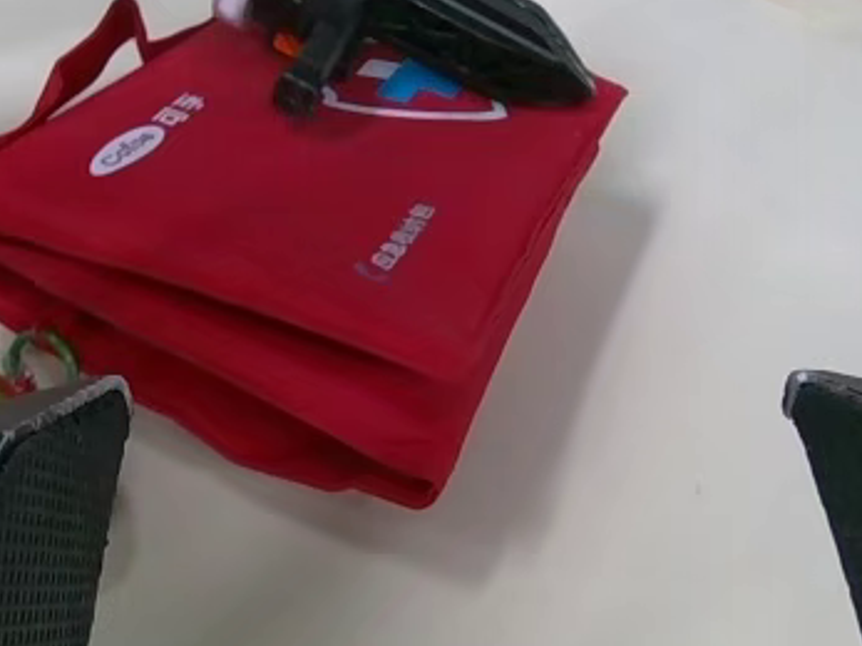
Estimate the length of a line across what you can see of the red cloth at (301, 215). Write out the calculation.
Physical size ≈ 15.8 cm
Edges: (43, 97), (517, 315)
Size in the image = √((517 - 43)² + (315 - 97)²) = 522 px
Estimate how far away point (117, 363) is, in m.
0.263
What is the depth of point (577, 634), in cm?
25.1
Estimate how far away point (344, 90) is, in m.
0.310
